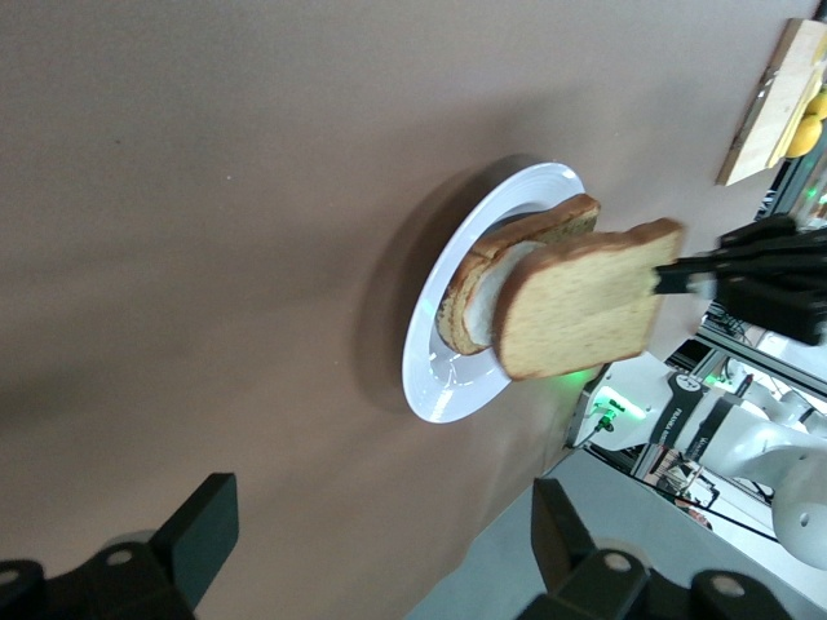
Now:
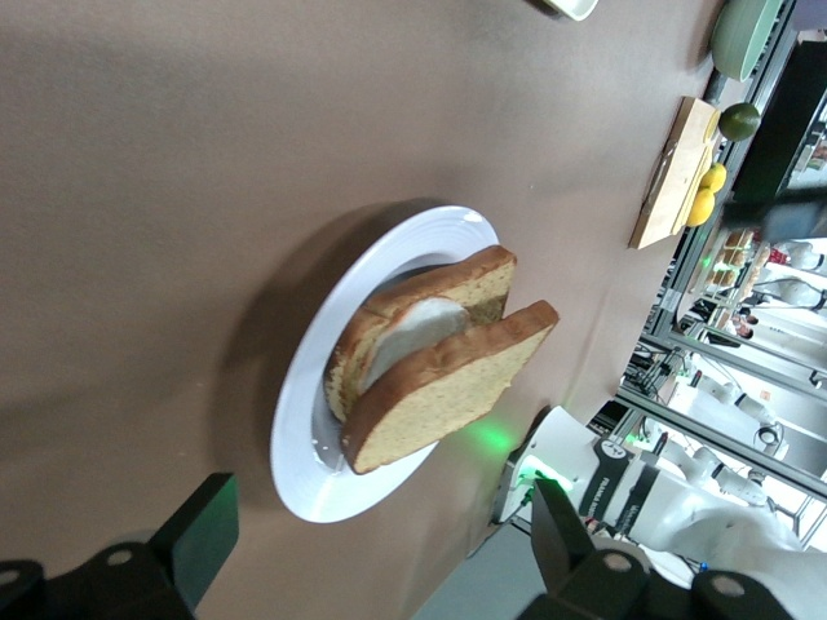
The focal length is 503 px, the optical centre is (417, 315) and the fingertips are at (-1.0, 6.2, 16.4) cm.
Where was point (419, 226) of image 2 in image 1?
[520, 181]
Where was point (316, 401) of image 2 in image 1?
[432, 328]
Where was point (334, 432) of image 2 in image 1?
[444, 352]
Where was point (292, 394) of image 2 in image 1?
[420, 315]
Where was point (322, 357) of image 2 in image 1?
[441, 289]
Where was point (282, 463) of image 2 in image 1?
[409, 371]
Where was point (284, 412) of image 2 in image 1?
[414, 330]
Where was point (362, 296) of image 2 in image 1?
[473, 239]
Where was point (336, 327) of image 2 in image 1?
[453, 266]
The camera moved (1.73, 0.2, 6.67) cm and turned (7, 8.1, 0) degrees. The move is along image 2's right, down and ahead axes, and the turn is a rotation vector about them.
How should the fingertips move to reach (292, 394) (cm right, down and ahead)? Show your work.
Same point in image 1: (420, 315)
Lens distortion: small
With the camera's turn undone = (420, 315) rotated by (-7, -8.1, 0) degrees = (348, 377)
Parallax in x = 348 - 292 = 56 px
Pixels from centre = 348 - 417 = -69 px
Depth = (focal length * move right - pixels from centre * move ahead) / parallax = (503 * 1.73 - (-69) * 6.67) / 56 = (870.19 - (-460.23)) / 56 = 1330.42 / 56 = 23.8 cm
Right of the camera = (x - centre x) * depth / focal length = (292 - 417) * 23.8 / 503 = -5.9 cm
Down from the camera = (y - centre y) * depth / focal length = (394 - 315) * 23.8 / 503 = 3.7 cm
From the fingertips = (right, down, depth) - fingertips = (-5.9, 3.7, 23.8) - (-1.0, 6.2, 16.4) = (-4.9, -2.5, 7.4) cm
Is that point where the fingertips would close? no
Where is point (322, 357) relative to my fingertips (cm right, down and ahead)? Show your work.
Same point in image 1: (441, 289)
Lens distortion: small
With the camera's turn undone = (441, 289) rotated by (-7, -8.1, 0) degrees = (370, 351)
Parallax in x = 370 - 322 = 48 px
Pixels from centre = 370 - 417 = -47 px
Depth = (focal length * move right - pixels from centre * move ahead) / parallax = (503 * 1.73 - (-47) * 6.67) / 48 = (870.19 - (-313.49)) / 48 = 1183.68 / 48 = 24.7 cm
Right of the camera = (x - centre x) * depth / focal length = (322 - 417) * 24.7 / 503 = -4.7 cm
Down from the camera = (y - centre y) * depth / focal length = (357 - 315) * 24.7 / 503 = 2.1 cm
From the fingertips = (right, down, depth) - fingertips = (-4.7, 2.1, 24.7) - (-1.0, 6.2, 16.4) = (-3.7, -4.1, 8.3) cm
Is that point where the fingertips would close? no
